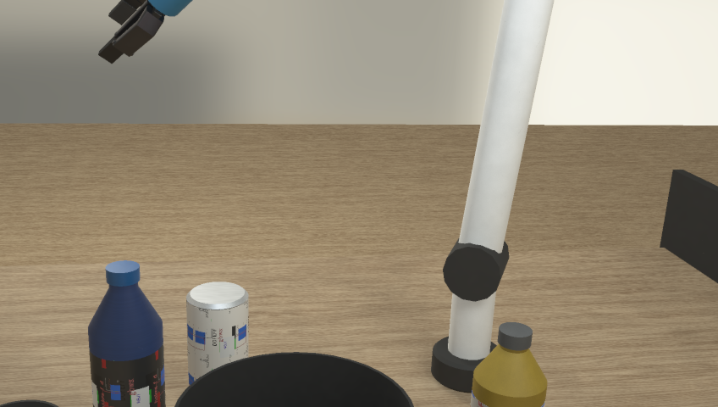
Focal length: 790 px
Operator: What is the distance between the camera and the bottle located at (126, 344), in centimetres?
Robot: About 71.3 cm
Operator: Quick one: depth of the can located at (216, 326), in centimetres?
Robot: About 82.7 cm
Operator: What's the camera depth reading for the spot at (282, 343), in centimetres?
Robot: About 100.3 cm
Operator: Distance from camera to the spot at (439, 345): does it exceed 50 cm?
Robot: Yes
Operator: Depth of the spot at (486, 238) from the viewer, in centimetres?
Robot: About 86.6 cm
